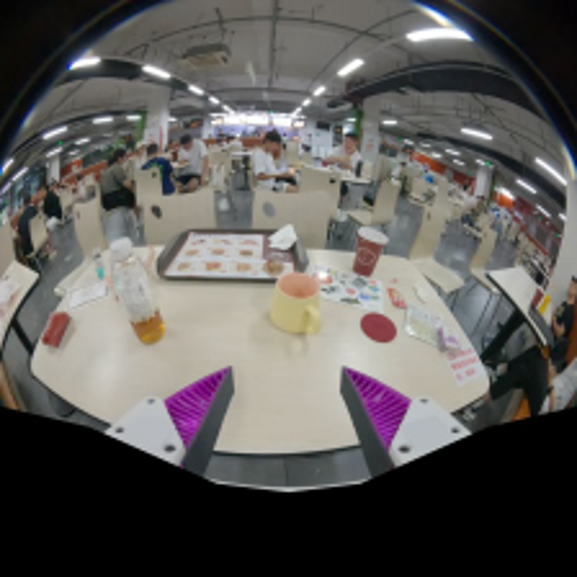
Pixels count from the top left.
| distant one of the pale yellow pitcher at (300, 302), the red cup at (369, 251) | the red cup |
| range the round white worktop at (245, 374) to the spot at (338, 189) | 1770 millimetres |
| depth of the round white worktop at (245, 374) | 362 millimetres |
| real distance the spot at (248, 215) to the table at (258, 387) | 3038 millimetres |
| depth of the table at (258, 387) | 345 millimetres |
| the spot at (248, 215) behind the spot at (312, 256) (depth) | 2368 millimetres |
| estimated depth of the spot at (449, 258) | 2769 millimetres |
